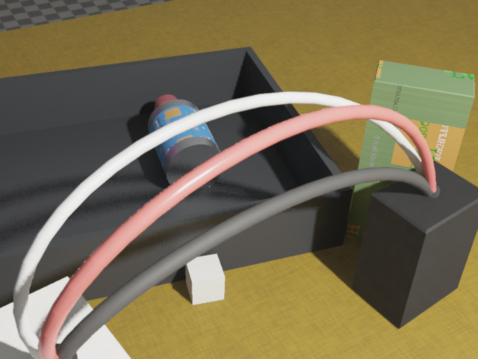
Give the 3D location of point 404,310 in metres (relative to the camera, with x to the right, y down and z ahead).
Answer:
(0.146, 0.116, 0.598)

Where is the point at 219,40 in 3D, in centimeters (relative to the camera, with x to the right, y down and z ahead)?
(-2.9, -21.3, 104.3)

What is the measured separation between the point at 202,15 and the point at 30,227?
0.543 m

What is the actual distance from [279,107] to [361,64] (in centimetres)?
27.0

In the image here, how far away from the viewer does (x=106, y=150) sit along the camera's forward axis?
2.648 feet

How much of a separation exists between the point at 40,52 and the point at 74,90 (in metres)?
0.212

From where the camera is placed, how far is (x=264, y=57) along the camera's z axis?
1.005 meters

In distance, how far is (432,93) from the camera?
23.02 inches

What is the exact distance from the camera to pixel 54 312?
1.037 ft

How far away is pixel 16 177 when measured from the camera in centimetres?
76.2

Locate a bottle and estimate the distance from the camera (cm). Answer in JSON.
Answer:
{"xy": [183, 144], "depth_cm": 71.6}

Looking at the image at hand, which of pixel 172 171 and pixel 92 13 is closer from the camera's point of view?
pixel 172 171

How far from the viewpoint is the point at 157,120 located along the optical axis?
0.766m

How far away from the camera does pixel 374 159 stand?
641 millimetres

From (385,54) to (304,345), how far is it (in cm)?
56.7

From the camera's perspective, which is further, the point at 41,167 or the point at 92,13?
the point at 92,13

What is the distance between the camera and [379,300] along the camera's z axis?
2.041ft

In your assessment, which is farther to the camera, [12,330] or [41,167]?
[41,167]
